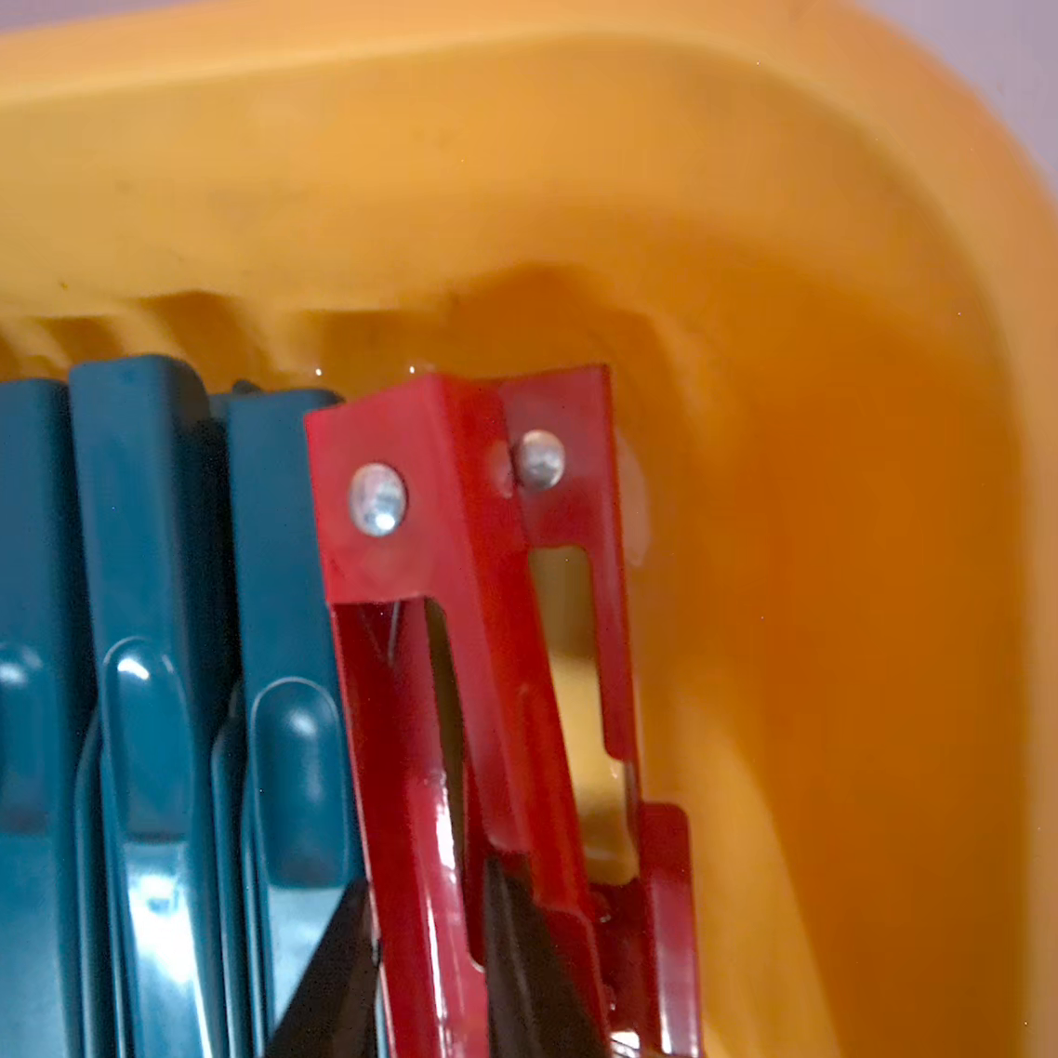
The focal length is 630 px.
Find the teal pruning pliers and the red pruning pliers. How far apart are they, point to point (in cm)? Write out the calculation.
Teal pruning pliers: pixel (286, 600), depth ≈ 11.1 cm
Red pruning pliers: pixel (417, 616), depth ≈ 10.1 cm
Offset in the image plane ≈ 2.4 cm
Depth offset = 11.1 − 10.1 = 1.0 cm
Straight-line distance = √(offset in the image plane² + depth offset²) = √(2.4² + 1.0²) = 2.6 cm
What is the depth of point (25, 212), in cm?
9.7
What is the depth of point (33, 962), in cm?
12.1
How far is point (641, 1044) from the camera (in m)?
0.114
